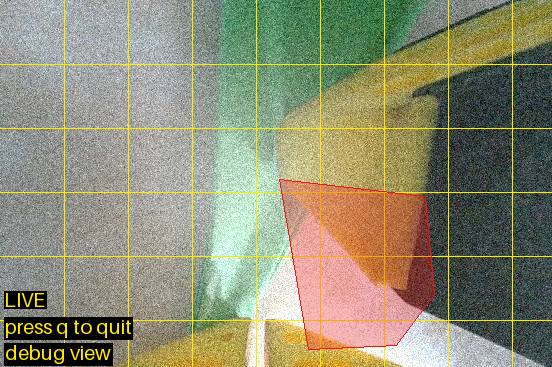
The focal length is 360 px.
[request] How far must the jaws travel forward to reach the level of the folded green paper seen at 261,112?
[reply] Along where the gripper points, the separation between its tips and the folded green paper seen at 261,112 is 1.4 cm.
